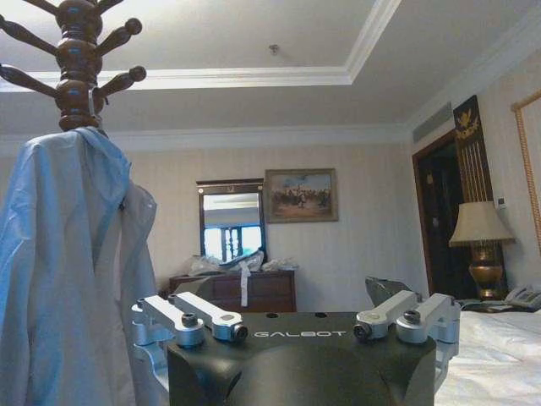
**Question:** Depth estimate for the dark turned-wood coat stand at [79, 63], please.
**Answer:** Estimated at 0.69 metres.

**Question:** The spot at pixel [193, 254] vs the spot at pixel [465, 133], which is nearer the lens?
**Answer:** I'd say the spot at pixel [465, 133].

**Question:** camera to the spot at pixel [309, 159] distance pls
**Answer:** Approximately 3.91 metres.

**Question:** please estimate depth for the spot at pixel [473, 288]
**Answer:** Its depth is about 3.37 metres.

